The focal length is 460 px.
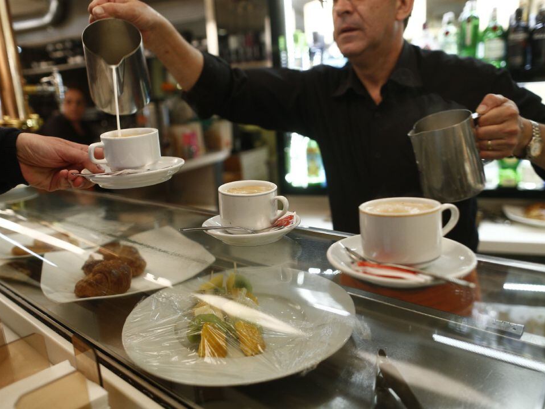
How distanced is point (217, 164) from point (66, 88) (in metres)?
1.14

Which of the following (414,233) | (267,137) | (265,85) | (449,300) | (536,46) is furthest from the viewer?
(267,137)

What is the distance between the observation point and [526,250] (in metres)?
2.14

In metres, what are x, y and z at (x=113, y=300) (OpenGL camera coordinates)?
(-0.29, -0.18, -0.84)

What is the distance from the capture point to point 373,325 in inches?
27.0

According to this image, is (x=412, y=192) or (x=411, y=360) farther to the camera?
(x=412, y=192)

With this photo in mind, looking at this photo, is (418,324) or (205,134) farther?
(205,134)

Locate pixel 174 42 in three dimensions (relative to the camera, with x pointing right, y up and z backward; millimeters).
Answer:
(-295, 489, -1375)

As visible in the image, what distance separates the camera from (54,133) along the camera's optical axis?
44.5 inches

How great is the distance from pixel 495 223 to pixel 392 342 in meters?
2.00

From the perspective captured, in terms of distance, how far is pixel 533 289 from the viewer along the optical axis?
1.98 ft

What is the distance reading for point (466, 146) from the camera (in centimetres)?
84

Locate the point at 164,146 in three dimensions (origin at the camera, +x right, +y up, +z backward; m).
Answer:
(-0.40, 0.22, -1.70)

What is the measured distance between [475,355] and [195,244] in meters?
0.55

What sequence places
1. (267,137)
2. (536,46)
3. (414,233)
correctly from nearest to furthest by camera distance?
(414,233) < (536,46) < (267,137)

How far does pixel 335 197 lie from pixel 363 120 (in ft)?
0.95

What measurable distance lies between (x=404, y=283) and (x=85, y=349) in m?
0.49

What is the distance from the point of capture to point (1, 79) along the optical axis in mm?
1255

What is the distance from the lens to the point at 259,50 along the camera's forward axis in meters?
3.10

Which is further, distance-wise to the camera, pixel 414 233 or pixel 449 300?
pixel 449 300

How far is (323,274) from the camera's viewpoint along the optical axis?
76cm

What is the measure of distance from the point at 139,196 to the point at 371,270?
41.1 inches

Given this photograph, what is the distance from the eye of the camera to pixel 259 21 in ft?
10.3
